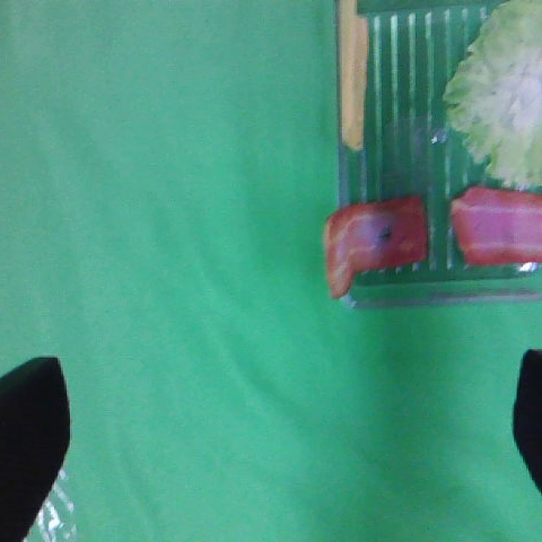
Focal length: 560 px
- On a centred gripper, which side is a bumper pad against the tray seen at (412, 155) least needed, left or right?
- left
- To grab the lettuce seen at (523, 98), should the gripper head left or right in the camera's view?
- right
- After spinning the image half a turn, is the tray seen at (412, 155) on the left-hand side?
- yes
